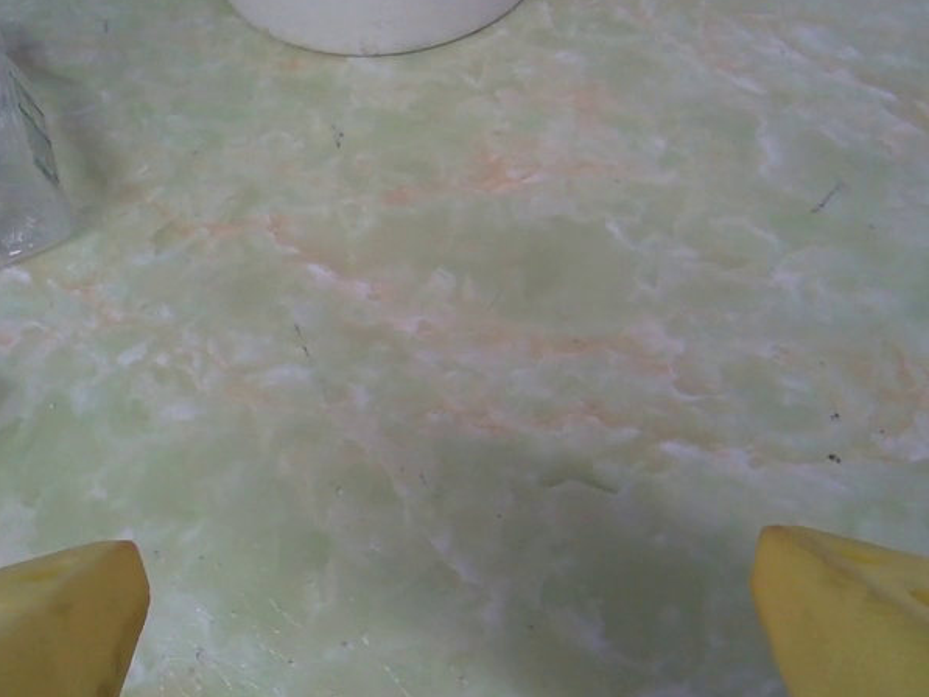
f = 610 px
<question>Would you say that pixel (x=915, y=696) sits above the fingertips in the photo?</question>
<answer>No</answer>
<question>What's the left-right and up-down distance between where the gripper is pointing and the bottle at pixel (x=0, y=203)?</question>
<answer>Left by 7.9 in, up by 0.4 in</answer>
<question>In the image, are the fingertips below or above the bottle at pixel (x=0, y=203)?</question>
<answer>Below</answer>
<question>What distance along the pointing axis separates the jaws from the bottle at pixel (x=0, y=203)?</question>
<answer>8.0 in</answer>
